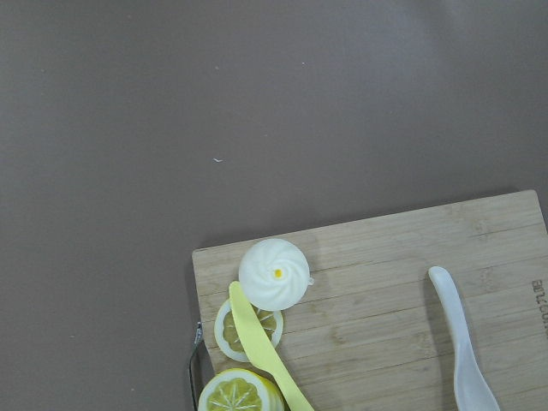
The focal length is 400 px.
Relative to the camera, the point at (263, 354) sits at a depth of 32.8 cm.
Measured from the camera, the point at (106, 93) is 38.0 cm away.
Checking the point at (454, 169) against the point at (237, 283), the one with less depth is the point at (237, 283).
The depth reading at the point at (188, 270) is 36.0 cm.
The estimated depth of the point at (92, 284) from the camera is 35.2 cm.
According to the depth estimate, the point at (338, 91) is 39.8 cm from the camera.
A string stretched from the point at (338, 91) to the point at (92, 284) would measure 29.5 cm.
